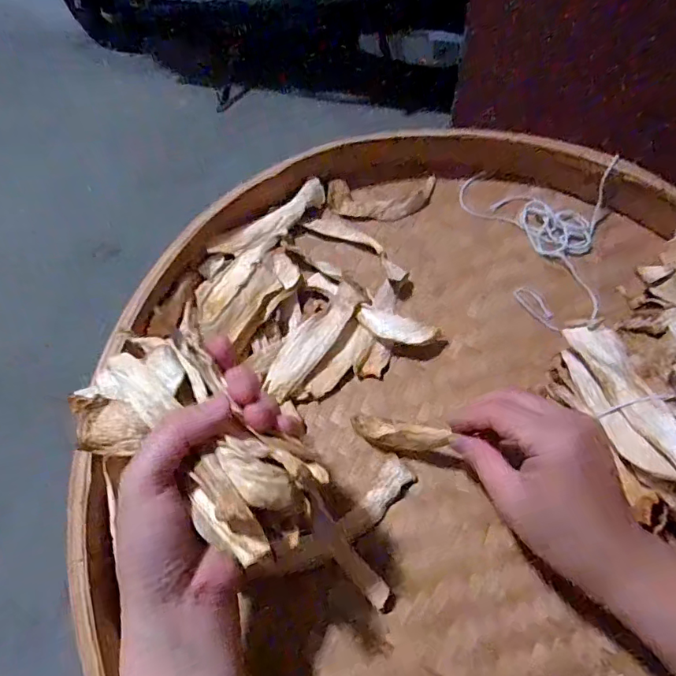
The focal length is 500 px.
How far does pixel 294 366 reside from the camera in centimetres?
38.9

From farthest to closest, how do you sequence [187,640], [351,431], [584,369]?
[351,431] → [584,369] → [187,640]

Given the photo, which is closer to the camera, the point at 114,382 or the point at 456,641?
the point at 114,382

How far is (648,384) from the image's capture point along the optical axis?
324 mm

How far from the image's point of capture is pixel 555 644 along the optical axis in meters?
0.317

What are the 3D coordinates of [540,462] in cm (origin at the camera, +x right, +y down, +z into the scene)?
(11.0, 6.7, 26.8)

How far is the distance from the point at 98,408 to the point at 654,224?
451mm

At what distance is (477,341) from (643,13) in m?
0.427

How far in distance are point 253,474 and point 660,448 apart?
0.245 m

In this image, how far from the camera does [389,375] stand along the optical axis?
1.331 ft

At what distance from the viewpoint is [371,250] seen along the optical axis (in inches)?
17.84

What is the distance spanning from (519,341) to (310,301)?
17.9 cm

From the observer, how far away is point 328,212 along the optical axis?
0.469 metres

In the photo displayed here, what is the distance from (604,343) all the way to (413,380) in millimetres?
141

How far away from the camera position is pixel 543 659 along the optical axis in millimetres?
316

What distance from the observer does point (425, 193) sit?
0.470 m

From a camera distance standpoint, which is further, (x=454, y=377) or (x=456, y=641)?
(x=454, y=377)

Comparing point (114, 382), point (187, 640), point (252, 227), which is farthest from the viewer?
point (252, 227)

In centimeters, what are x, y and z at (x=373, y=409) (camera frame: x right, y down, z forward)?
(2.8, 5.7, 39.4)

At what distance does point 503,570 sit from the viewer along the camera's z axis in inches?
13.24

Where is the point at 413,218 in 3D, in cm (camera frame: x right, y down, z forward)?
(7.1, -11.3, 46.9)

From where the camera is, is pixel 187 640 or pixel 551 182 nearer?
pixel 187 640

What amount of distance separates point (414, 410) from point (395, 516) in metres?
0.084
